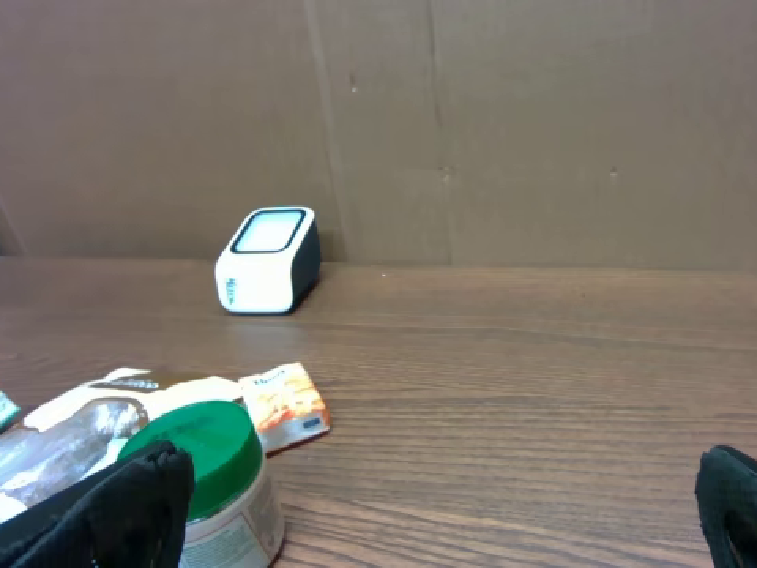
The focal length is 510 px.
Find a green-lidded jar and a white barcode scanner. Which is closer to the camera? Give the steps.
Green-lidded jar: pixel (208, 428), depth ≈ 27.1 cm
White barcode scanner: pixel (267, 262), depth ≈ 54.9 cm
Depths: 27.1 < 54.9
Closer to the camera: green-lidded jar
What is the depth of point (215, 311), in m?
0.588
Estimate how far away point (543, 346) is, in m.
0.470
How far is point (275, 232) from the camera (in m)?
0.588
